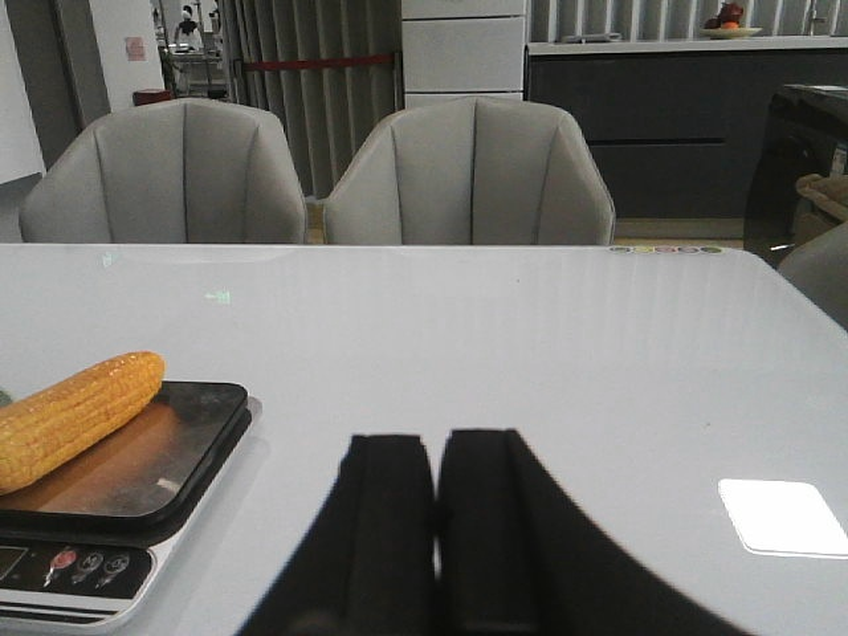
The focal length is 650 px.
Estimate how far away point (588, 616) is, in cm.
6.6
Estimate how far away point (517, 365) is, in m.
0.56
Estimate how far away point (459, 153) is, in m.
1.15
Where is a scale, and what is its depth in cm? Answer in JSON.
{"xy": [89, 535], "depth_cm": 34.8}
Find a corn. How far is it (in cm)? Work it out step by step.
Pixel: (48, 427)
Edges: (61, 381), (90, 445)
Size in the image = √((90 - 61)² + (445 - 381)²) = 70 px
Real size ≈ 4.3 cm
Distance = focal length × real size / size in the image = 650 × 4.3 / 70 = 39.9 cm
